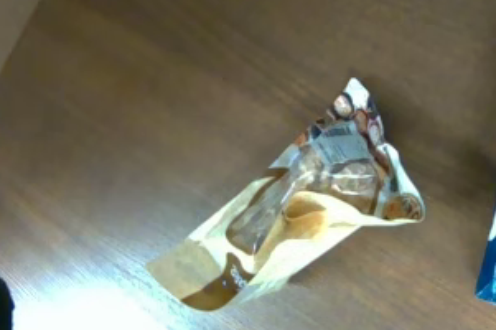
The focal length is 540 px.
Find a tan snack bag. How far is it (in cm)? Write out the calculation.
Location: (336, 187)
Edge pixels: (210, 309), (391, 145)
Apparent size = sqrt((391 - 210)^2 + (309 - 145)^2) = 244 px
Physical size: about 17.7 cm
Depth = focal length * physical size / apparent size = 540 * 17.7 / 244 = 39.2 cm
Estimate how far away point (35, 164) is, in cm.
53.4
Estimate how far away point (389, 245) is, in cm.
41.0
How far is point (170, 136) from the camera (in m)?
0.490
